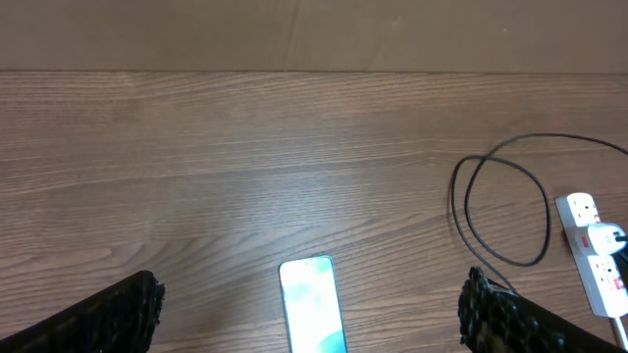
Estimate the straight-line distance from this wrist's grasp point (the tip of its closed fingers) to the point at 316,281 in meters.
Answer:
0.366

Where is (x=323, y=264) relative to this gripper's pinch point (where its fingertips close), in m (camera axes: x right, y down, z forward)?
(0.013, 0.090, 0.356)

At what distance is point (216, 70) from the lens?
1.635ft

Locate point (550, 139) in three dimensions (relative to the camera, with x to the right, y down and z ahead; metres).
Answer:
(0.463, -0.073, 0.620)

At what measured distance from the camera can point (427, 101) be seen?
577mm

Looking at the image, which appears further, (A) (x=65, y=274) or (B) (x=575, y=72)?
(B) (x=575, y=72)

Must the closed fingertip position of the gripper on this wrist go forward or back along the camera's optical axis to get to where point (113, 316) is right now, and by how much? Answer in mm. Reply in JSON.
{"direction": "back", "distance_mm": 20}

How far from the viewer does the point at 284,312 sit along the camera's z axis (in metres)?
0.432

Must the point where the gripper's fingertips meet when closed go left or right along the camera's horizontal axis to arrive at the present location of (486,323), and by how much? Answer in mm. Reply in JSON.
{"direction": "right", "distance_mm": 48}

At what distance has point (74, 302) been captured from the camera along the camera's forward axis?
383 millimetres

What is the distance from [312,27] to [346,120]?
15.4cm

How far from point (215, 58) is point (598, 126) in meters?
0.764

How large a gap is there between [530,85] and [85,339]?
0.788m

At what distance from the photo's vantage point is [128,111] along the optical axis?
45.6cm

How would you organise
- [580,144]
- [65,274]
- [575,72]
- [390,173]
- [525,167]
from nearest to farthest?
[65,274], [390,173], [525,167], [580,144], [575,72]

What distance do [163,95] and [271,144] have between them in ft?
0.574

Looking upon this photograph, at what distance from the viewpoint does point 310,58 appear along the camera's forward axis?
1.660 ft

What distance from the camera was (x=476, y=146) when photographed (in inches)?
22.62

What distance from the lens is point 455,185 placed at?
54.3 centimetres

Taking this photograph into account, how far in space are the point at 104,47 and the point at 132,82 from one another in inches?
2.33

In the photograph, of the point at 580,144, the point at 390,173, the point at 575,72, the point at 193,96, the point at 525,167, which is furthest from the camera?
the point at 575,72

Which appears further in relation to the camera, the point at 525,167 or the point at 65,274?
the point at 525,167

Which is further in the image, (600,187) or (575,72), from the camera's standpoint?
(575,72)

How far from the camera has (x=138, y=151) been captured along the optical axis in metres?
0.445

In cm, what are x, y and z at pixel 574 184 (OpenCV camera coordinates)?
(49.5, 1.5, 60.3)

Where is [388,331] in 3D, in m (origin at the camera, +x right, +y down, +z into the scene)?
(0.105, 0.222, 0.456)

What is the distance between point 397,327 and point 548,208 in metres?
0.361
